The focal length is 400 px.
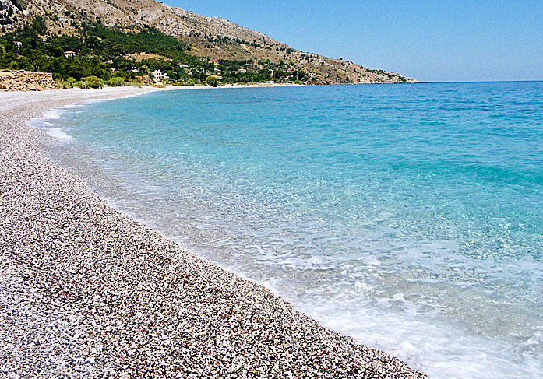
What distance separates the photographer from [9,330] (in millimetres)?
3806

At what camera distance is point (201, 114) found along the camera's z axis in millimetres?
34615

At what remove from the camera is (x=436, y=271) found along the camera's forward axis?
229 inches

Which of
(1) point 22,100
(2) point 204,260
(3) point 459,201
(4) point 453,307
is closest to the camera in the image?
(4) point 453,307

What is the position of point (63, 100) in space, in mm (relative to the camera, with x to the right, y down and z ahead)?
(-21699, -9289, 42459)

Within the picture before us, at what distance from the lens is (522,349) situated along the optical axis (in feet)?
13.4

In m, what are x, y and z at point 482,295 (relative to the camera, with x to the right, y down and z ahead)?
(2.74, 1.37, 5.15)

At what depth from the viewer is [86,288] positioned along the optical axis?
4695mm

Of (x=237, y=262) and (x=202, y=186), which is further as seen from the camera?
(x=202, y=186)

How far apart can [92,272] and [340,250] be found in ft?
12.0

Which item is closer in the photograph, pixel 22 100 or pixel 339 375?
pixel 339 375

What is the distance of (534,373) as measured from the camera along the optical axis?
372cm

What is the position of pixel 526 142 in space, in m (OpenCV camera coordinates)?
(12.12, -2.26, 18.73)

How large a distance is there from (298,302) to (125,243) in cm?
291

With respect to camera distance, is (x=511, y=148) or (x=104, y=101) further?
(x=104, y=101)

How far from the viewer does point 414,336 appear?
170 inches

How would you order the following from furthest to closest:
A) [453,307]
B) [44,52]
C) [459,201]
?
[44,52] → [459,201] → [453,307]

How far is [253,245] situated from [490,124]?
25.1 meters

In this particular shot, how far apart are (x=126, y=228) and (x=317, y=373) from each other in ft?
15.1

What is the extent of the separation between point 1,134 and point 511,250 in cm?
1834

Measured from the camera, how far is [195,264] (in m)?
5.75

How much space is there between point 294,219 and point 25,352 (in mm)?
5335

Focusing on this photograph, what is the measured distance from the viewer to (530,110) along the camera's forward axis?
35785 mm
